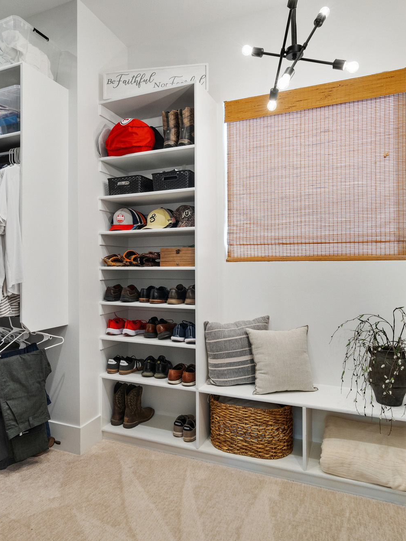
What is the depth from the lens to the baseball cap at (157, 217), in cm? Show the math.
Opposite edges: (146, 221), (175, 219)
True size parallel to the image plane ≈ 20.2 cm
Apparent size = √((175 - 146)² + (221 - 219)²) = 29 px
Focal length ≈ 370 px
Distance from the camera = focal length × true size / apparent size = 370 × 20.2 / 29 = 257.7 cm
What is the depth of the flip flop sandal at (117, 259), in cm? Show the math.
Opposite edges: (104, 263), (128, 263)
True size parallel to the image plane ≈ 17.6 cm
Apparent size = 128 - 104 = 24 px
Distance from the camera = focal length × true size / apparent size = 370 × 17.6 / 24 = 271.3 cm
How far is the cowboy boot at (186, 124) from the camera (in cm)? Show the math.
Opposite edges: (186, 107), (185, 145)
True size parallel to the image plane ≈ 25.4 cm
Apparent size = √((186 - 185)² + (145 - 107)²) = 38 px
Distance from the camera = focal length × true size / apparent size = 370 × 25.4 / 38 = 247.3 cm
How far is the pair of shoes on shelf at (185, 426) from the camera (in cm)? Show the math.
Opposite edges: (184, 414), (184, 441)
True size parallel to the image plane ≈ 18.1 cm
Apparent size = 441 - 414 = 27 px
Distance from the camera = focal length × true size / apparent size = 370 × 18.1 / 27 = 248.0 cm
